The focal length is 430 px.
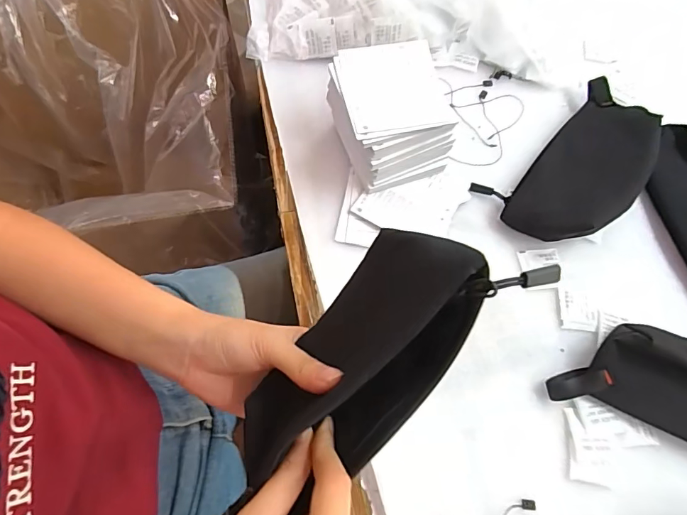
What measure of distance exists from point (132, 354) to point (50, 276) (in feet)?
0.260

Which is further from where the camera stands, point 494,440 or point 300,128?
point 300,128

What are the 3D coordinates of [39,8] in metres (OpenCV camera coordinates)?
(-0.541, -0.442, 0.725)

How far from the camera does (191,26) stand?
0.747 meters

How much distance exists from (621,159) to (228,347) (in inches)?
15.84

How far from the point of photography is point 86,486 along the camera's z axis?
265 mm

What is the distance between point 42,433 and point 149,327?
0.082 metres

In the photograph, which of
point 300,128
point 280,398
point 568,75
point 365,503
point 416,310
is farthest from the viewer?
point 568,75

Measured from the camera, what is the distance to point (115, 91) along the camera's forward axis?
829 mm

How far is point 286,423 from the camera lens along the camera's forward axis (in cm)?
25.4

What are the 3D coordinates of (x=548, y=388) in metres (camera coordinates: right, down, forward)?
(0.179, 0.114, 0.395)

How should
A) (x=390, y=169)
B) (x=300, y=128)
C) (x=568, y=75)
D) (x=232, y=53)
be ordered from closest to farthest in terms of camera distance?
(x=390, y=169), (x=300, y=128), (x=568, y=75), (x=232, y=53)

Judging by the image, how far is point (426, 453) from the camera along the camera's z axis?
0.377m

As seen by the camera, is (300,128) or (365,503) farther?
(300,128)

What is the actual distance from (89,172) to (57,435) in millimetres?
1019

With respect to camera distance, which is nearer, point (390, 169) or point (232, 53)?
point (390, 169)

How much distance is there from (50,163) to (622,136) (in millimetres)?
1200

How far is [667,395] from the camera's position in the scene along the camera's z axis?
0.388 meters

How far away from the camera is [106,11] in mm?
697

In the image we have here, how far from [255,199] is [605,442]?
51.7 cm

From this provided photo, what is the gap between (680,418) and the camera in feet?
1.279

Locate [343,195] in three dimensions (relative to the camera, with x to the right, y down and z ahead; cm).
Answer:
(-0.1, -6.6, 45.5)

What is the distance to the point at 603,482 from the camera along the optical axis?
0.377 m
